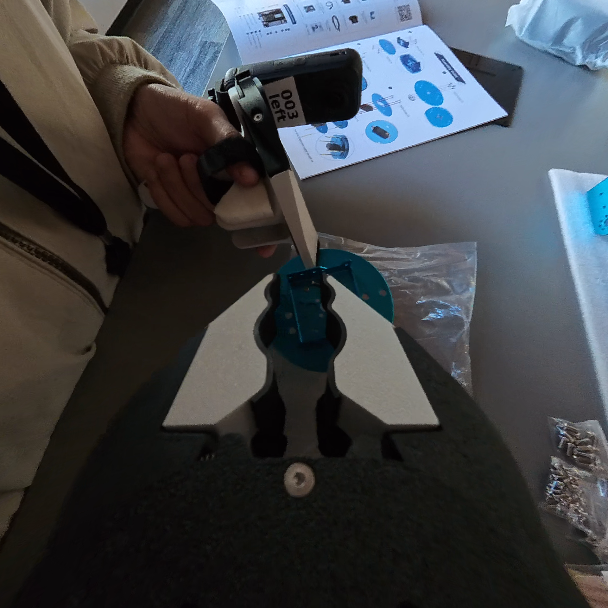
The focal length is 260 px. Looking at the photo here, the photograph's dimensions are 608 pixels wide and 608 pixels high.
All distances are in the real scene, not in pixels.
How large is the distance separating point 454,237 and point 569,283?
0.116 metres

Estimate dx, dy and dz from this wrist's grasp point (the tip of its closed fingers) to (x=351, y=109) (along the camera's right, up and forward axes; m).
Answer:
(0.042, 0.153, 0.068)

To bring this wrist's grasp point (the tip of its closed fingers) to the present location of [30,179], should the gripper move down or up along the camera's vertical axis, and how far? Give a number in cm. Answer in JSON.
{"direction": "up", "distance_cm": 6.1}

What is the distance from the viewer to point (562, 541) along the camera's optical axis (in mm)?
182

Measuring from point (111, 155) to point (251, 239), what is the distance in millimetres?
145

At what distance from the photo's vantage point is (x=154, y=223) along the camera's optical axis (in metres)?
0.270

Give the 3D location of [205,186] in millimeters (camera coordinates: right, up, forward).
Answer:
(-66, 78, 170)

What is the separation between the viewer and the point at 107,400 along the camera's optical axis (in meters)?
0.209

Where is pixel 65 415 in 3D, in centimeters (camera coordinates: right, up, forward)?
(-19.1, -8.9, 20.5)

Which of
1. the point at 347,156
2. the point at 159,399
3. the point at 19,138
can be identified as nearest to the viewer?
the point at 159,399

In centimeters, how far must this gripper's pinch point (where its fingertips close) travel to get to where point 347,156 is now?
22.5

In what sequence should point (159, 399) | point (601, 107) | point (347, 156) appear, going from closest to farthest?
1. point (159, 399)
2. point (347, 156)
3. point (601, 107)

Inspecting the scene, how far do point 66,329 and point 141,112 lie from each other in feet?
0.579

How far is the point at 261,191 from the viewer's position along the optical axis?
169 mm

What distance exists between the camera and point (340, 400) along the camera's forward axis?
0.229 ft

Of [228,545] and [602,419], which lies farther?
[602,419]

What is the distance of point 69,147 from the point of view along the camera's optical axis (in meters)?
0.185

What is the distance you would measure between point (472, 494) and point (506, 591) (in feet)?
0.048

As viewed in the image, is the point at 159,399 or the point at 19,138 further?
the point at 19,138

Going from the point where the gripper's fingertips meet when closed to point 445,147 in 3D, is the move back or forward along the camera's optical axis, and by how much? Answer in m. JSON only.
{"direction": "forward", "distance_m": 0.159}

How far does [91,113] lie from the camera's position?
0.649 feet

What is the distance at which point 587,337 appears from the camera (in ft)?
0.765

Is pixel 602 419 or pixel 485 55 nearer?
pixel 602 419

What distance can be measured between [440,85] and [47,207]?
45.9 centimetres

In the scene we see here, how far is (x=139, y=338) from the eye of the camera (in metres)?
0.227

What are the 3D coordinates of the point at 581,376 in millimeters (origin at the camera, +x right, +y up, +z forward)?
(241, -63, 221)

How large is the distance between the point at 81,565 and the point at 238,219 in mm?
159
